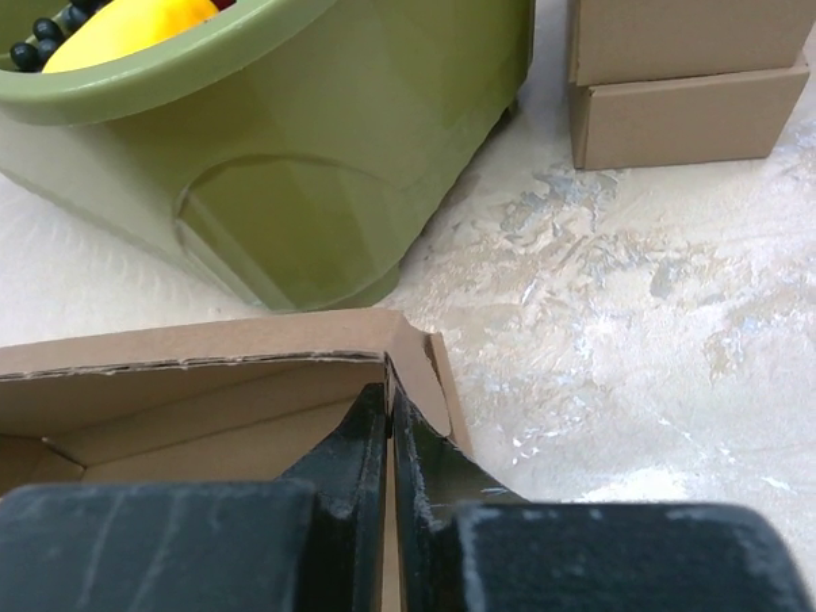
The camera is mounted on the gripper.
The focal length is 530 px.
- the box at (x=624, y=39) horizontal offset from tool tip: Right: 0.10 meters
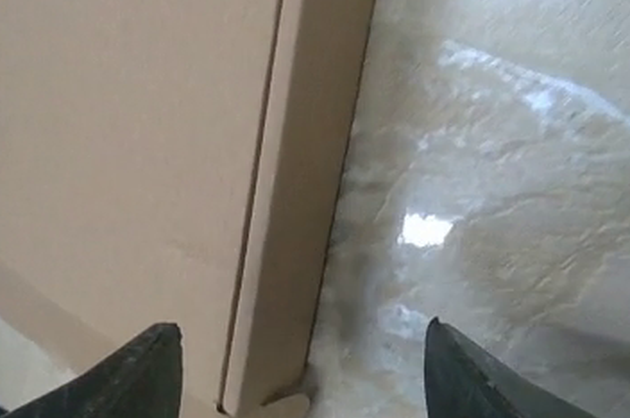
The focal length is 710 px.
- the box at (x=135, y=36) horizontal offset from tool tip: Left: 0.04 meters
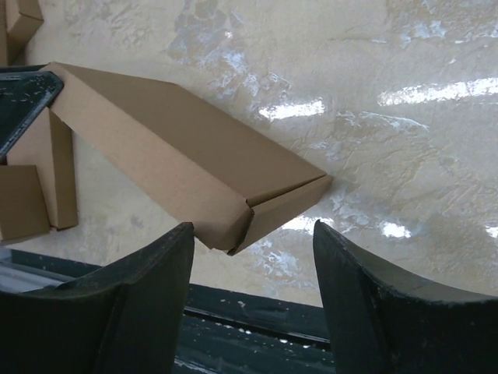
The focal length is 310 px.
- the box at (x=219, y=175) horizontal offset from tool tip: Left: 0.02 meters
